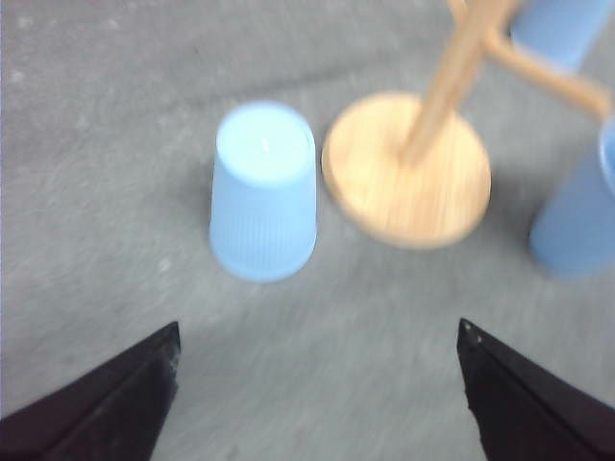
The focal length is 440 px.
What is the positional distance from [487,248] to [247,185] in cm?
22.3

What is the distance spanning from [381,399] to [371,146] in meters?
0.213

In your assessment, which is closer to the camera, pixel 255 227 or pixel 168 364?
pixel 168 364

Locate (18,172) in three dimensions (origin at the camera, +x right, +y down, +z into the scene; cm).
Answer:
(-24.3, -4.6, 35.3)

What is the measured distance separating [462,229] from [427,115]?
3.91 inches

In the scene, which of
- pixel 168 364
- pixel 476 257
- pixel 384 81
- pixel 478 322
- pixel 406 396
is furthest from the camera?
pixel 384 81

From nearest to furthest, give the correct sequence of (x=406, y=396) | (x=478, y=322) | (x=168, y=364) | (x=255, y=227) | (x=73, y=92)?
(x=168, y=364), (x=255, y=227), (x=406, y=396), (x=478, y=322), (x=73, y=92)

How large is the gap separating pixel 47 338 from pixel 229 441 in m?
0.141

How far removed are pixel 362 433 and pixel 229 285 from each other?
0.459 ft

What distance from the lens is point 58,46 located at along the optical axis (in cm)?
42.1

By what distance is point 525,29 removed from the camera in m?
0.481

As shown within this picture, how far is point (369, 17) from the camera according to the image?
1.633ft

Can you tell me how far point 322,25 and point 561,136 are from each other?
10.93 inches

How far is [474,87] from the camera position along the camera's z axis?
0.463 metres

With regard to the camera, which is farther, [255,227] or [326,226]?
[326,226]

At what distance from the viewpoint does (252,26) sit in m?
0.468

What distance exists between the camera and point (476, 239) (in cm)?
37.4

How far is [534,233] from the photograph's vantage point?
37.2 centimetres

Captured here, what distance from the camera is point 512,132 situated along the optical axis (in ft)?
1.439

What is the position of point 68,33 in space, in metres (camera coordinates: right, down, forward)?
(-0.248, -0.194, 0.432)

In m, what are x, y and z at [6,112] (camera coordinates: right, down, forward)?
(-0.272, -0.102, 0.379)

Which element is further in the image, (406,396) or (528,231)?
(528,231)

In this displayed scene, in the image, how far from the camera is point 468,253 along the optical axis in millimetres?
367
